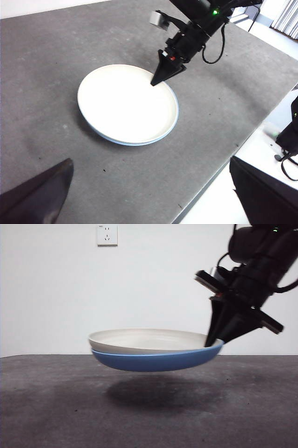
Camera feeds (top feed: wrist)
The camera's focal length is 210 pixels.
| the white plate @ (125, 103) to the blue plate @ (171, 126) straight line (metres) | 0.122 |
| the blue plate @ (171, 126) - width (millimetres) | 226 |
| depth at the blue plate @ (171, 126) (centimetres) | 46.5 |
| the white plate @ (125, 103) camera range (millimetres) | 493 |
